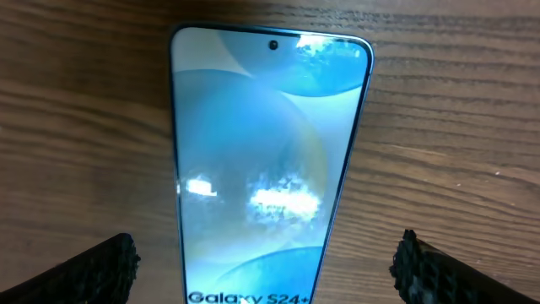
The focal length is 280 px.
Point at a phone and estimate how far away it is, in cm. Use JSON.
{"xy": [268, 84], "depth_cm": 10.3}
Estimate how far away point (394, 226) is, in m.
0.152
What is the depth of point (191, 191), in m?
0.125
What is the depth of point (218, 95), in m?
0.105
